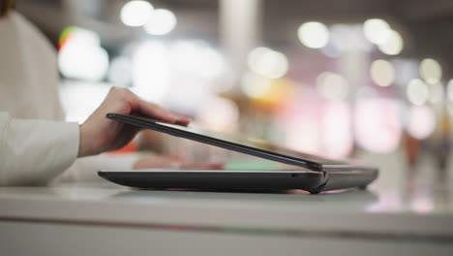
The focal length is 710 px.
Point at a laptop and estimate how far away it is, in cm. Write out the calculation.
Pixel: (243, 177)
Opposite edges: (102, 170), (377, 176)
Apparent size = √((377 - 102)² + (176 - 170)²) = 275 px
Physical size ≈ 29.0 cm
Depth = focal length · physical size / apparent size = 710 · 29.0 / 275 = 74.9 cm
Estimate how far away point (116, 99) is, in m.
0.93
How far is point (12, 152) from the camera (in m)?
0.89
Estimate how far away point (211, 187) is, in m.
0.77
